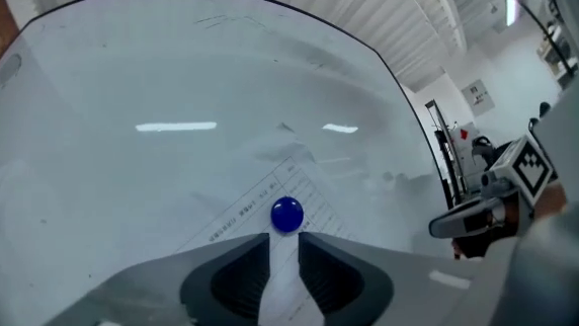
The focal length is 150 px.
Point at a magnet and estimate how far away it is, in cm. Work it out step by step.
Position in the image: (285, 215)
Edges: (287, 196), (287, 234)
Span in the image = 234 - 196 = 38 px
True span: about 3.2 cm
Distance from the camera = focal length * true span / span in the image = 150 * 3.2 / 38 = 12.6 cm
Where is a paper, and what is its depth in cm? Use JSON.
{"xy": [253, 202], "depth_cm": 11.8}
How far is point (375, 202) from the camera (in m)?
0.176
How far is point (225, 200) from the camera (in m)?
0.110
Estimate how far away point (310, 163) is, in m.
0.153
